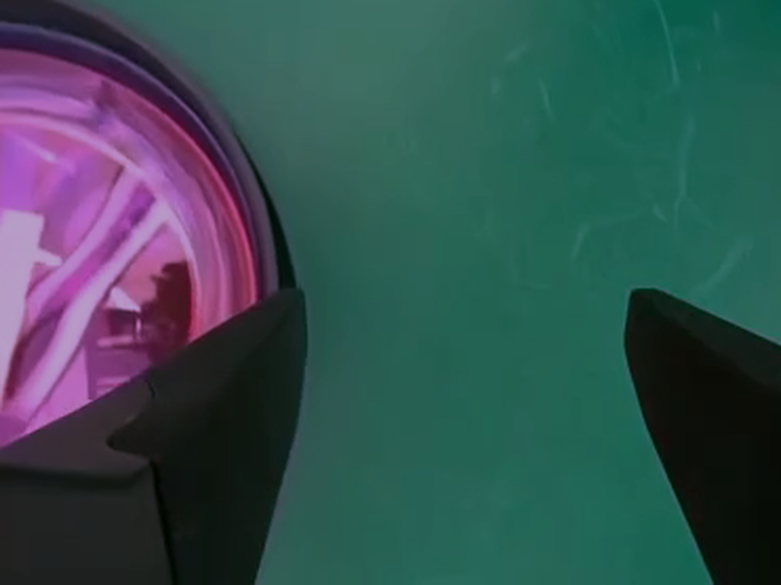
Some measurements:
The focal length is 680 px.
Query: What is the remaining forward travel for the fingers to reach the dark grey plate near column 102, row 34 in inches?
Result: Approximately 5 inches
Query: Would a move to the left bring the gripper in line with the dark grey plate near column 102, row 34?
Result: Yes
